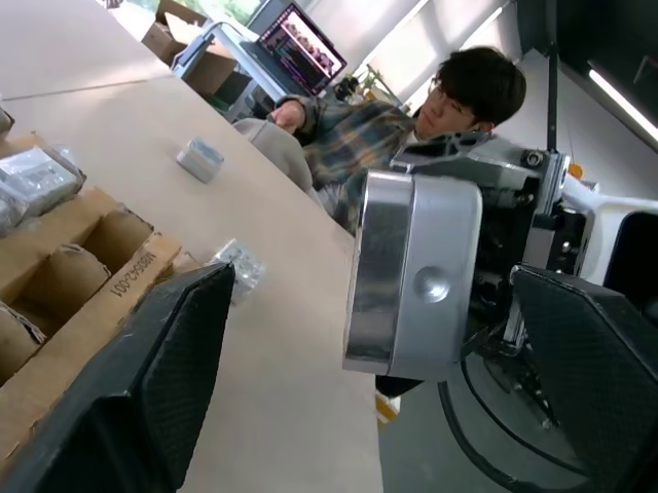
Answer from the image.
How far is the spot at pixel <321, 136> beyond the spot at pixel <462, 298> as seen from the camera, in inches? Digits only.
Answer:
38.9
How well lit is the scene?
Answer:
Brightly lit, with some washed-out areas.
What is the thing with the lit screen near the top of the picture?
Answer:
It is an open laptop.
Which of the spot at pixel <378, 211> and the spot at pixel <99, 200> is at the front, depth-wise?
Answer:
spot at pixel <378, 211>
closer to camera: the cardboard divider tray at <98, 292> or the spot at pixel <178, 449>?
Answer:
spot at pixel <178, 449>
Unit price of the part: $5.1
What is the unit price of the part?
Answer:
The unit price of the part is $5.1.
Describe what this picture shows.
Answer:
A tilted view from a gripper shows a silver metal part near its black fingers, a pale table with a divided cardboard box and small plastic-wrapped items, and a person in a plaid shirt sitting behind it.
